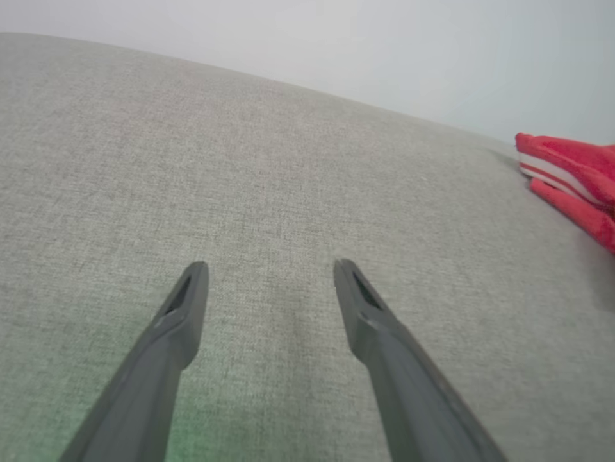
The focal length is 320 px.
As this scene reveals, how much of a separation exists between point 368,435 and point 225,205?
12.0cm

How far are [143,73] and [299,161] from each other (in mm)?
171

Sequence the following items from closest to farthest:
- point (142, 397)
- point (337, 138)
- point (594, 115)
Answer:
point (142, 397), point (337, 138), point (594, 115)

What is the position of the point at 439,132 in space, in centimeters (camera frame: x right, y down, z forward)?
(13.4, -10.1, 33.6)

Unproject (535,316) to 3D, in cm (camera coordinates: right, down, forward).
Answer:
(12.1, 4.6, 18.0)

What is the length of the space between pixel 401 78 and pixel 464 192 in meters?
0.32

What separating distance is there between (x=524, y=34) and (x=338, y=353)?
21.93 inches

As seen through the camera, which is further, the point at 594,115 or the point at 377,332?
the point at 594,115

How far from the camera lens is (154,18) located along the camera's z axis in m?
0.40

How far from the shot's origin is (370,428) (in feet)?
0.40

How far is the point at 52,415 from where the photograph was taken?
0.304 ft

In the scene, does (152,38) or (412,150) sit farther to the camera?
(152,38)

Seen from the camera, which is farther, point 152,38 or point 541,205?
point 152,38

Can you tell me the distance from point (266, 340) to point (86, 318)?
70mm

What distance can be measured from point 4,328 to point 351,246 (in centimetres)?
15.3

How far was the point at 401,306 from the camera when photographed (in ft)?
0.52

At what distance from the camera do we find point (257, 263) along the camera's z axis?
14.9 cm

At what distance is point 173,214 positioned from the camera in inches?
6.07

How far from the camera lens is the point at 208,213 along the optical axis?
161 millimetres

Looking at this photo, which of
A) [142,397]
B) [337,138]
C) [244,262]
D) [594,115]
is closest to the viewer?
[142,397]

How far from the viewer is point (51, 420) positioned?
92mm

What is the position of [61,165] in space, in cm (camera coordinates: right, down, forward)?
(-13.4, -3.6, 15.6)

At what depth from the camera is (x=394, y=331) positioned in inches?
3.08
